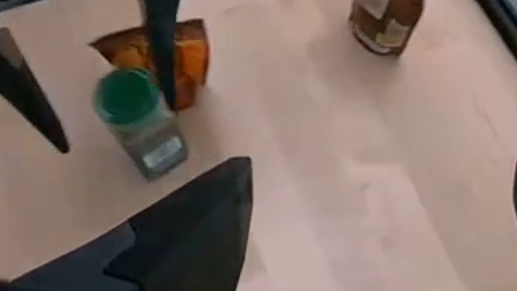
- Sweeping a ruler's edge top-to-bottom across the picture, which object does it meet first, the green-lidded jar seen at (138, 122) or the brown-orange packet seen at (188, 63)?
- The brown-orange packet.
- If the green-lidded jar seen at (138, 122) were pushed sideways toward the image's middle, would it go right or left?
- Right.
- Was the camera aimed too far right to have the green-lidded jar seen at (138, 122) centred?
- Yes.
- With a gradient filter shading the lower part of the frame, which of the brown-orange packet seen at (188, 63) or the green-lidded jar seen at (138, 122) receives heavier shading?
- The green-lidded jar.
